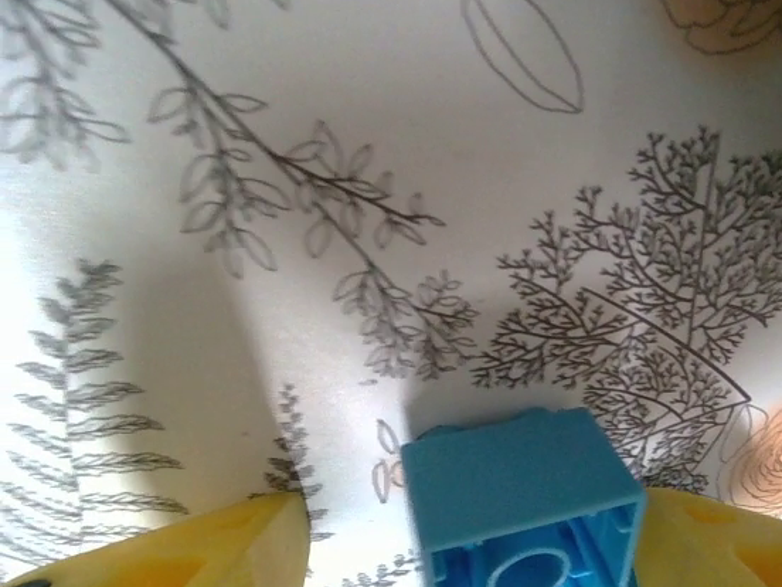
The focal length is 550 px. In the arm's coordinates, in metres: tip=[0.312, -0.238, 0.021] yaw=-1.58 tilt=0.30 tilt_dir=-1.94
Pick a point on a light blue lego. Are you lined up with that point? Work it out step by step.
Light blue lego: at (517, 516)
Going straight down, the gripper lands at: (468, 513)
Gap right in the image ~ 0.003 m
Gap up in the image ~ 0.017 m
Image right, in the arm's axes = (cos(yaw), sin(yaw)) = (cos(-1.58), sin(-1.58)) = (-0.009, -1.000)
Image up, in the arm's axes = (-sin(yaw), cos(yaw)) = (1.000, -0.009)
Move = gap right * image right + gap up * image up = 0.003 * (-0.009, -1.000) + 0.017 * (1.000, -0.009) = (0.017, -0.003) m
Target = tip + move = (0.312, -0.238) + (0.017, -0.003) = (0.329, -0.241) m
Length of the move = sqrt(0.017**2 + (-0.003)**2) = 0.017 m
Lined up (within 0.02 m)? 0.017 < 0.02, so yes
